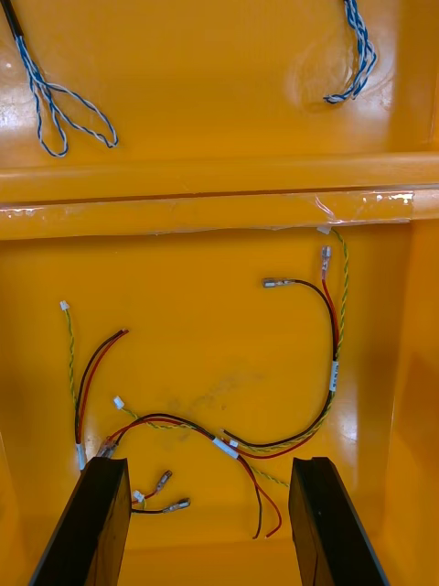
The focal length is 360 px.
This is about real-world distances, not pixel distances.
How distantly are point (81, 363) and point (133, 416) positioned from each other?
0.178 feet

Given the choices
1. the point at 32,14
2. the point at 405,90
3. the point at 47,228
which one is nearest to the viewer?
the point at 47,228

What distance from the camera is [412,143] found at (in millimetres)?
227

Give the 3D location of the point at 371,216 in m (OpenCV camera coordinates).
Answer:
(0.077, -0.037, 0.173)

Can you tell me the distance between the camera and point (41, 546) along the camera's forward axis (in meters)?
0.298

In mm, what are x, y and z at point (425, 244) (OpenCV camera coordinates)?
(138, -31, 232)

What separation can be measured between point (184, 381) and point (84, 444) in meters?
0.092

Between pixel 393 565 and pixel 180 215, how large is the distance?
322 mm

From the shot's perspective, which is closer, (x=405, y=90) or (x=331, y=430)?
(x=405, y=90)

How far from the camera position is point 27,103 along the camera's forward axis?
21.0 cm

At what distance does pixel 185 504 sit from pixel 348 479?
135mm

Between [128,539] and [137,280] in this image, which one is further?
[128,539]

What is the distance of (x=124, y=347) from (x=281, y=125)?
0.583 feet

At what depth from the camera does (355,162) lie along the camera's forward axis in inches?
6.56

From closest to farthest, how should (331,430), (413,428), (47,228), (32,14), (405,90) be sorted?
(47,228), (32,14), (405,90), (413,428), (331,430)

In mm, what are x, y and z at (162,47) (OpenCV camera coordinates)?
(-28, -141, 206)

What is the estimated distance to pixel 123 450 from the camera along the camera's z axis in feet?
0.902

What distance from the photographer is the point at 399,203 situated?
0.172 m

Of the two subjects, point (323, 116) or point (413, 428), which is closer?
point (323, 116)

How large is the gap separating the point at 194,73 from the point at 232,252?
10.9cm

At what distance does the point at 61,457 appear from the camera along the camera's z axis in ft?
0.901

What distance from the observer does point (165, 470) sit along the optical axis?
281 mm

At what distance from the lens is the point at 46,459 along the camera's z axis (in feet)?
0.901
